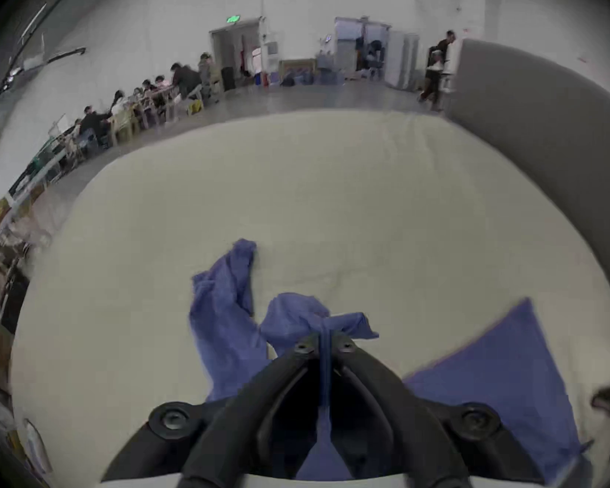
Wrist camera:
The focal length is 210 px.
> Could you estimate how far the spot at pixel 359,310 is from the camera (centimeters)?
Roughly 25.9 centimeters.
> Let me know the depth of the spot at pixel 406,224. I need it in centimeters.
Somewhere near 35.0 centimeters.
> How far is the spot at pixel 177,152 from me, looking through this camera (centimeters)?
The depth is 67.6 centimeters.
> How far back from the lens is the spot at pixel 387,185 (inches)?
16.9 inches.
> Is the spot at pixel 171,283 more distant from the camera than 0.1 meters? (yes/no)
yes
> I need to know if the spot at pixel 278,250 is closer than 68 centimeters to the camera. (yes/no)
yes
